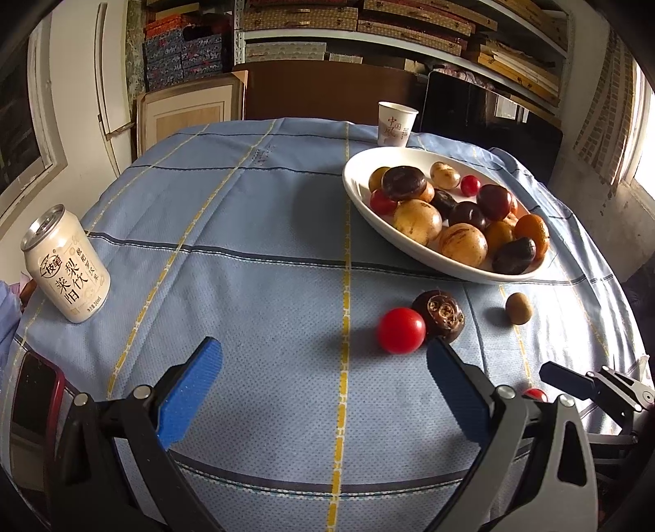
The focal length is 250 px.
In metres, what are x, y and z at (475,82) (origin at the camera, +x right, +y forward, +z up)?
(0.824, 0.893, 1.016)

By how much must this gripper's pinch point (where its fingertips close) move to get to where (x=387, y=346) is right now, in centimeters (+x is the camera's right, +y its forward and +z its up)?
(3.9, 1.5, -1.2)

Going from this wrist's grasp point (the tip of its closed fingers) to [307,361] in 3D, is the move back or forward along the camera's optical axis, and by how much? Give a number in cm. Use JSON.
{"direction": "forward", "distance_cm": 2.1}

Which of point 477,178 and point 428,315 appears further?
point 477,178

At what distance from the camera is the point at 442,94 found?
871 millimetres

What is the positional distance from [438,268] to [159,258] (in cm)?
24.4

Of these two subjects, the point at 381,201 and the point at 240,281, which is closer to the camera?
the point at 240,281

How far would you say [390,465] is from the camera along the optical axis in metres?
0.108

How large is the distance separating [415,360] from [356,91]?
1.227 m

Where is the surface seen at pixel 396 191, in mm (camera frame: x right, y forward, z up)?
(63, 204, 68)

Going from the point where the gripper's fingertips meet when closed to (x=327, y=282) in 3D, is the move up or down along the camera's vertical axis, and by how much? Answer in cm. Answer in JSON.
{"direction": "up", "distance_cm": 2.5}

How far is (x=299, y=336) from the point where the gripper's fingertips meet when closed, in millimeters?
37

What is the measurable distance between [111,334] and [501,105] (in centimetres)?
155.3

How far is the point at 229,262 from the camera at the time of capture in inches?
7.91

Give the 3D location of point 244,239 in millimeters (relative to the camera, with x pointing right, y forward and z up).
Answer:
(-72, 221, 28)

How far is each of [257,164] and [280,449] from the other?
1.110 ft

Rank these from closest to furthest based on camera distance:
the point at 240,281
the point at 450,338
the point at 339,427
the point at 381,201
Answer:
1. the point at 339,427
2. the point at 450,338
3. the point at 240,281
4. the point at 381,201

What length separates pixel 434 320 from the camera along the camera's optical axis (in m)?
0.152

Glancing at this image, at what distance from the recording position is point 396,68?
36.12 inches

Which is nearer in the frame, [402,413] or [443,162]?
[402,413]

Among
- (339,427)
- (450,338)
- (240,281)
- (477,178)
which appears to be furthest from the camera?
(477,178)

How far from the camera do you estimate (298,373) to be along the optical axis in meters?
0.146

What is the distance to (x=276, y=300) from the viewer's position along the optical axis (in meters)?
0.180

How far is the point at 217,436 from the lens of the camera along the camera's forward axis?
0.368 feet

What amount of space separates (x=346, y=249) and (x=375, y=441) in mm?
155

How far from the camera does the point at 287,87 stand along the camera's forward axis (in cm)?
96.4

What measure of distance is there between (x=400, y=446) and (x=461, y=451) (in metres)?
0.044
